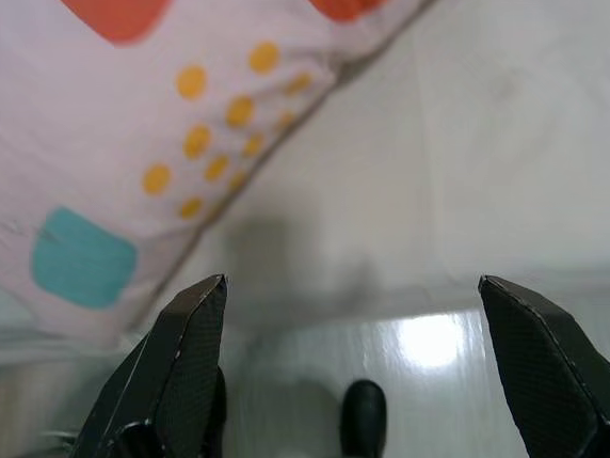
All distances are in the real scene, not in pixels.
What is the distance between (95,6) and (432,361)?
0.639m

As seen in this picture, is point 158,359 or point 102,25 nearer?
point 158,359

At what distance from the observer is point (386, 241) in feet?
0.879

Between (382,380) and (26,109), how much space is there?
61.7cm

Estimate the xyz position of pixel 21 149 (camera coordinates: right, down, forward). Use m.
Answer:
(-0.116, -0.032, 0.180)

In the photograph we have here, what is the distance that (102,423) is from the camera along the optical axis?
0.068 metres

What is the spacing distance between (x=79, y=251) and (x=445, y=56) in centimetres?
24.5

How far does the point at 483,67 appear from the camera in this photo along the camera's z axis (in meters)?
0.274

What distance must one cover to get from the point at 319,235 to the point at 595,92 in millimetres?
193

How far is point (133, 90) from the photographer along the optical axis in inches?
7.35

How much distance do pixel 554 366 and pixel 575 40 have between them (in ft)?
0.899

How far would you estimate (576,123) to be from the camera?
0.854 ft

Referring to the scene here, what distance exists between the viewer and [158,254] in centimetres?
26.3

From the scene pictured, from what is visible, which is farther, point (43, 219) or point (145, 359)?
point (43, 219)

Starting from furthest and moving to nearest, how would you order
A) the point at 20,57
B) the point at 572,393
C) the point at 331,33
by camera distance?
1. the point at 331,33
2. the point at 20,57
3. the point at 572,393

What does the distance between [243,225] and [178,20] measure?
0.423 ft

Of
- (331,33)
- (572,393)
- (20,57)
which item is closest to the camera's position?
(572,393)

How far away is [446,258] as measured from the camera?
263mm

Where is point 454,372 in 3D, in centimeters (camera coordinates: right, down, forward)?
(23.3, 22.2, 66.0)

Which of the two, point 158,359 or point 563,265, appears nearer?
point 158,359

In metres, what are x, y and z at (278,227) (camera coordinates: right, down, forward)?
(-0.016, -0.001, 0.277)

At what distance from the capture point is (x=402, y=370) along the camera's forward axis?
672mm

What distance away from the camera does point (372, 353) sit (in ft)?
2.242
